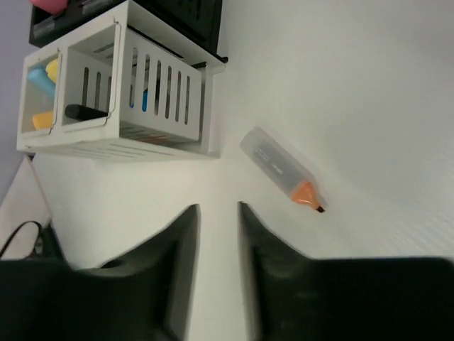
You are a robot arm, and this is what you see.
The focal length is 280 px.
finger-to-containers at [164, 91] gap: 144 millimetres
